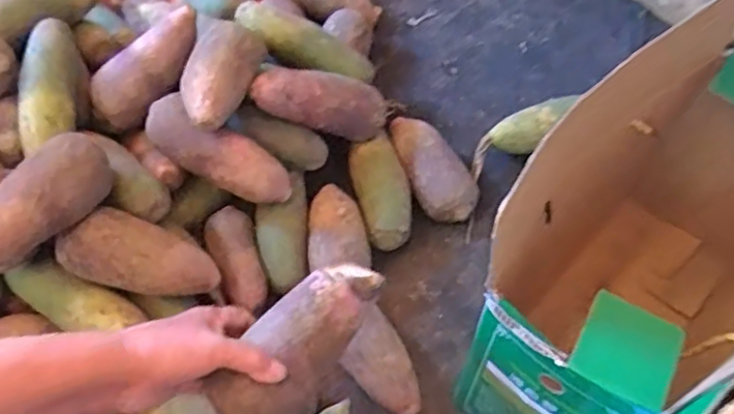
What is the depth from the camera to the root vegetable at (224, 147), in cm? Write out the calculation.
Opposite edges: (149, 108), (289, 197)
Real span across the view ≈ 18.2 cm
Span in the image = √((289 - 149)² + (197 - 108)²) = 166 px
Focal length ≈ 670 px
Distance = focal length × real span / span in the image = 670 × 18.2 / 166 = 73.5 cm
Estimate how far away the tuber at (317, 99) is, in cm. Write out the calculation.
Opposite edges: (254, 78), (385, 120)
Real span across the view ≈ 16.1 cm
Span in the image = √((385 - 254)² + (120 - 78)²) = 138 px
Distance = focal length × real span / span in the image = 670 × 16.1 / 138 = 78.2 cm
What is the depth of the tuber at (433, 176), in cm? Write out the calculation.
Opposite edges: (398, 116), (464, 221)
Real span across the view ≈ 15.2 cm
Span in the image = √((464 - 398)² + (221 - 116)²) = 124 px
Distance = focal length × real span / span in the image = 670 × 15.2 / 124 = 82.1 cm
